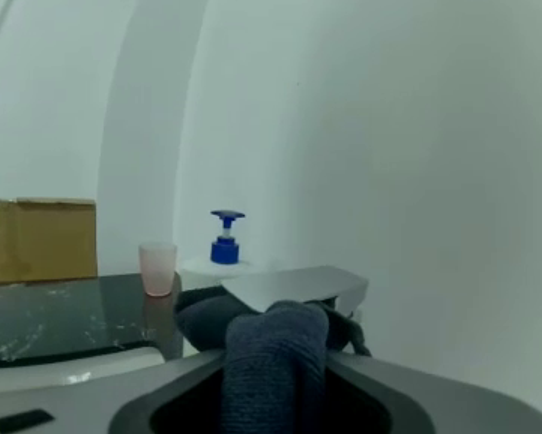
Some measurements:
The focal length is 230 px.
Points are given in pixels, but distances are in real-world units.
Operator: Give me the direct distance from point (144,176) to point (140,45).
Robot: about 36.0 cm
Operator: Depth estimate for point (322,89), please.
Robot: about 24.9 cm
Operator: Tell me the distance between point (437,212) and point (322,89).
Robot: about 18.7 cm
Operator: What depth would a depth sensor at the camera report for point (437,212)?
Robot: about 15.7 cm
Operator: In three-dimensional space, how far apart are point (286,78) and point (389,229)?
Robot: about 24.6 cm
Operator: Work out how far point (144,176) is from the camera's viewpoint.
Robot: about 55.2 cm
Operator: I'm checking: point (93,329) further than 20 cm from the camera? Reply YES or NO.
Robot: YES
